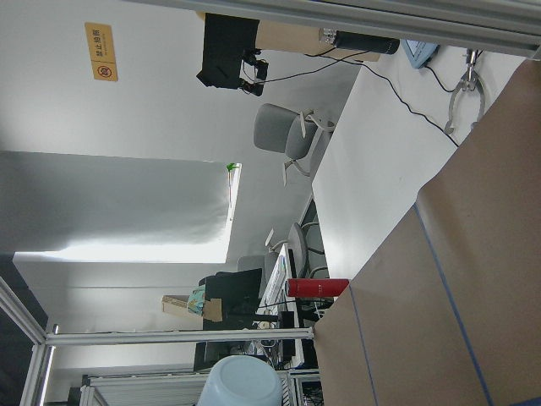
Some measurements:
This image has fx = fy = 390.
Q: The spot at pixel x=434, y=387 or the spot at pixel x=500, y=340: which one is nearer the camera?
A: It looks like the spot at pixel x=500, y=340 is nearer.
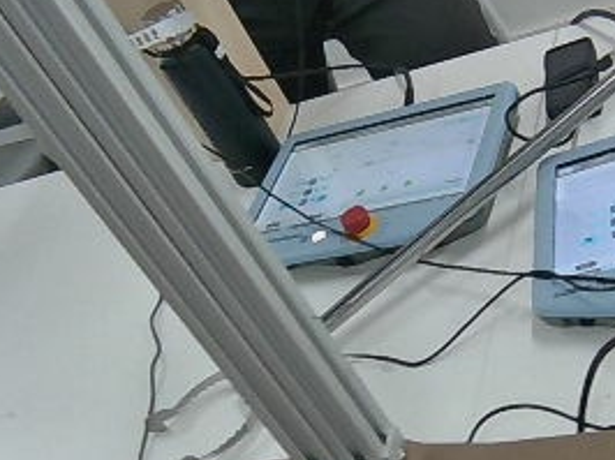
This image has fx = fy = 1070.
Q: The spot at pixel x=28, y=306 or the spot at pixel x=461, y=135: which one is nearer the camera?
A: It looks like the spot at pixel x=461, y=135 is nearer.
